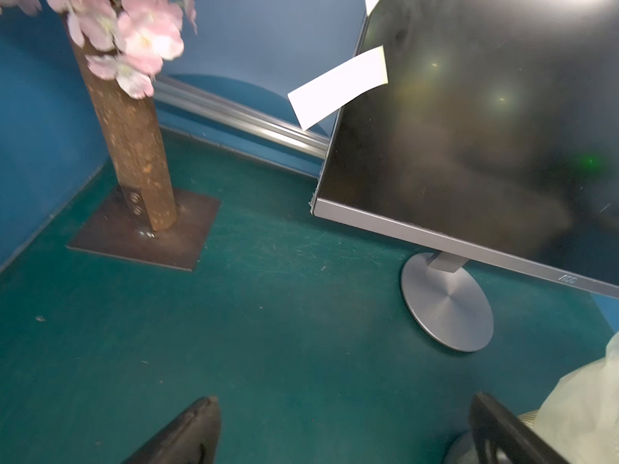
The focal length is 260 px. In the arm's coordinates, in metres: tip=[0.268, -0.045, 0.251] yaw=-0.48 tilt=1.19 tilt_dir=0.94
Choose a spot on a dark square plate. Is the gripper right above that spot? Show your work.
Dark square plate: pixel (112, 237)
Where the gripper would land: (264, 454)
Offset right in the image ≈ -0.236 m
Offset up in the image ≈ 0.210 m
Image right, in the arm's axes = (cos(yaw), sin(yaw)) = (cos(-0.48), sin(-0.48)) = (0.887, -0.462)
Image up, in the arm's axes = (-sin(yaw), cos(yaw)) = (0.462, 0.887)
Move = offset right · image right + offset up · image up = -0.236 · (0.887, -0.462) + 0.210 · (0.462, 0.887) = (-0.112, 0.295) m
New position = tip + move = (0.268, -0.045) + (-0.112, 0.295) = (0.156, 0.250) m
Distance to move = √((-0.112)² + 0.295²) = 0.316 m
Lined up (within 0.02 m)? 0.316 ≥ 0.02, so no
